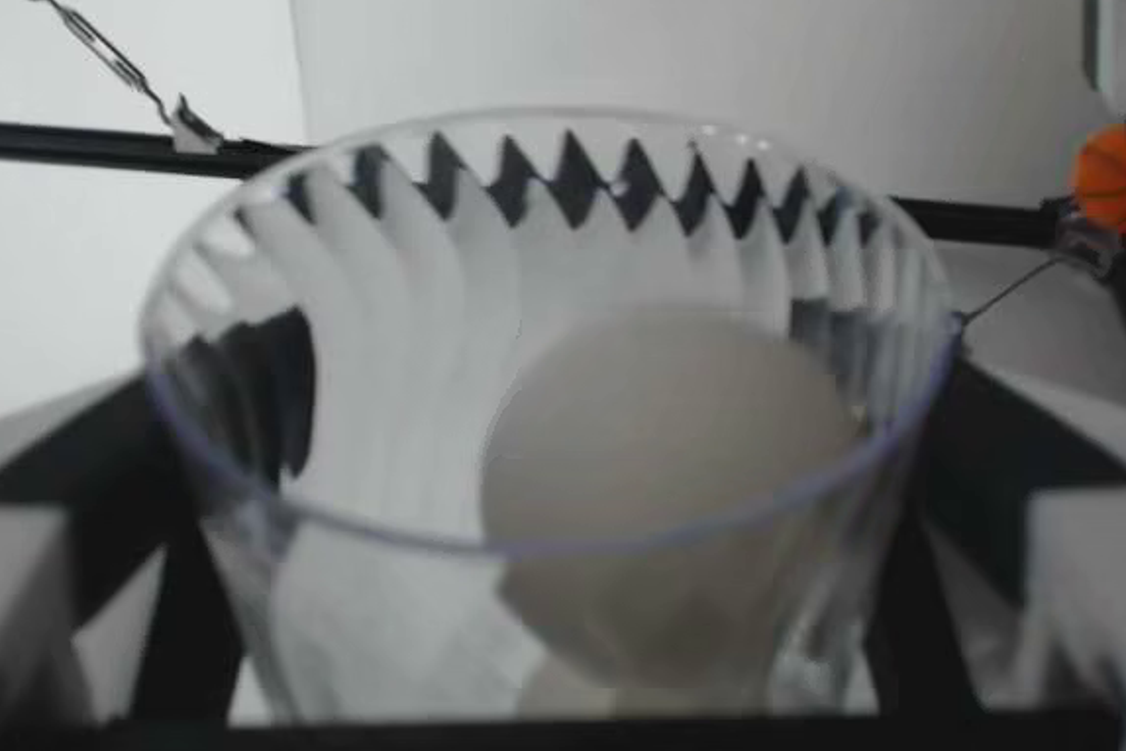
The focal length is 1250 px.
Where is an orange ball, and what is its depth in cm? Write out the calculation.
Location: (1113, 163)
Edge pixels: (1111, 128), (1111, 228)
Apparent size = 228 - 128 = 100 px
Physical size: about 5.9 cm
Distance = focal length * physical size / apparent size = 1250 * 5.9 / 100 = 73.8 cm
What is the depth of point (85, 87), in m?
0.86
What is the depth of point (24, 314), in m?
0.94
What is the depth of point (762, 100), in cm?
84.2
